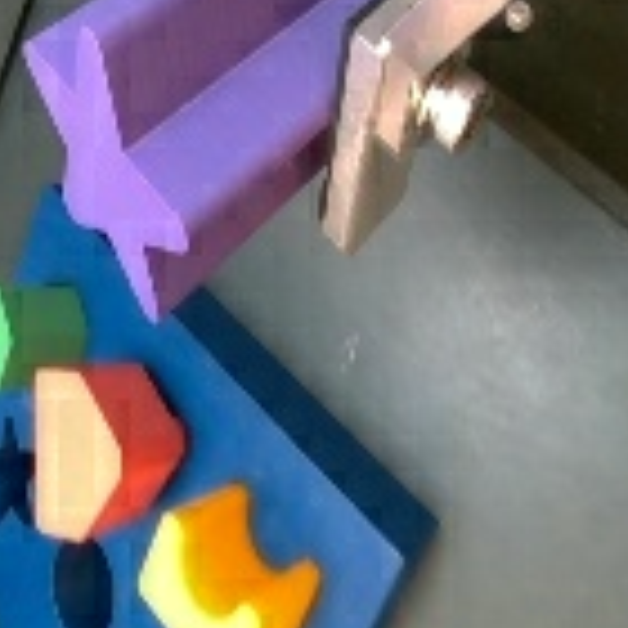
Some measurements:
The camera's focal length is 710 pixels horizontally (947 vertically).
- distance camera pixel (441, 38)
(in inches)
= 4.3
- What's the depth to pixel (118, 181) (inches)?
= 4.8
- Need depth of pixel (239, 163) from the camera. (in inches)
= 4.7
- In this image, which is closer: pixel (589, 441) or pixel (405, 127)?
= pixel (405, 127)
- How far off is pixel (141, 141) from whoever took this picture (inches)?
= 4.7
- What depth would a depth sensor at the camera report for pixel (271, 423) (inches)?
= 12.0
